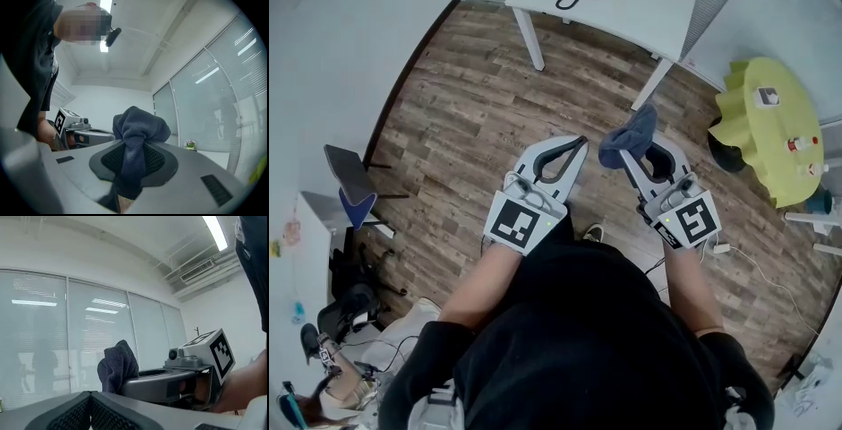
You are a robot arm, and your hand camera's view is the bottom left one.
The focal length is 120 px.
Judging by depth only, is the cloth at (118, 363) nearer to the viewer than the spot at pixel (148, 271)?
Answer: Yes.
Camera distance of the spot at pixel (187, 247)? Reply in plain English.
Answer: The z-distance from the camera to the spot at pixel (187, 247) is 260 centimetres.
So how far is the cloth at (118, 363) from the spot at pixel (70, 286)? Reply in plain English.
Answer: Measured in 3D, the distance from the cloth at (118, 363) to the spot at pixel (70, 286) is 158 centimetres.
how far away is the spot at pixel (163, 361) from the camera in this shot
Reply in plain English.
Answer: The image puts the spot at pixel (163, 361) at a depth of 222 centimetres.
Checking: how far is the spot at pixel (163, 361) from the spot at pixel (190, 311)? Reply in plain English.
Answer: The real-world distance between the spot at pixel (163, 361) and the spot at pixel (190, 311) is approximately 176 centimetres.
Who's closer to the camera, the spot at pixel (93, 352) or the spot at pixel (190, 311)? Reply in plain English.
Answer: Between the spot at pixel (93, 352) and the spot at pixel (190, 311), the one closer to the camera is the spot at pixel (93, 352).
the depth at the spot at pixel (70, 286)? Reply in plain English.
Answer: Along the camera's viewing axis, the spot at pixel (70, 286) is 137 centimetres out.
Say the depth of the spot at pixel (98, 378). Reply in plain English.
Answer: Relative to the camera, the spot at pixel (98, 378) sits at a depth of 126 centimetres.
